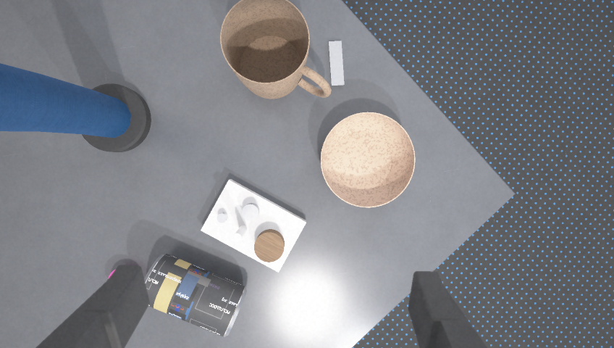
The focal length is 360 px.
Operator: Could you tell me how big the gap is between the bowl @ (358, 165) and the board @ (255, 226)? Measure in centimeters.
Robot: About 6 centimetres
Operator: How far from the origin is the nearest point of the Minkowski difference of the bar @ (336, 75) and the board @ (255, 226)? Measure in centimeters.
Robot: About 18 centimetres
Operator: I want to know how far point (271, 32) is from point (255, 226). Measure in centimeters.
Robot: About 26 centimetres
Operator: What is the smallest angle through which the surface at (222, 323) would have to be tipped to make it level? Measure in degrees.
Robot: About 11°
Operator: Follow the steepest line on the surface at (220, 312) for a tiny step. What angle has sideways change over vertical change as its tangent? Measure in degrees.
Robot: About 81°
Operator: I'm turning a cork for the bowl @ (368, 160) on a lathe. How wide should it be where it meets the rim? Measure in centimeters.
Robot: About 12 centimetres
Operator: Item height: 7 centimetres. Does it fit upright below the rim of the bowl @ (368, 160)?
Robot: No
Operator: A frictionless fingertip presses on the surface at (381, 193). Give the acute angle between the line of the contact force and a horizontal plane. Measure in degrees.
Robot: About 34°
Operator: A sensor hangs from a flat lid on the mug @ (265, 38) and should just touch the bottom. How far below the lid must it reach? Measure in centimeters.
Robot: About 11 centimetres
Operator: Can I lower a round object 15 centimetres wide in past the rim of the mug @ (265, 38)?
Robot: No
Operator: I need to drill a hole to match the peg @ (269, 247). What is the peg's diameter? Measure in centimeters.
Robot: About 4 centimetres
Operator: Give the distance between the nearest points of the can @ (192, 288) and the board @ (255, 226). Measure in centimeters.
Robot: About 4 centimetres
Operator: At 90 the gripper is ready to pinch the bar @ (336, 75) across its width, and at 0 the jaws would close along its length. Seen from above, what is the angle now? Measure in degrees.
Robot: About 85°
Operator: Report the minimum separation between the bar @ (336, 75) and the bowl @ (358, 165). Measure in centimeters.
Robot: About 5 centimetres
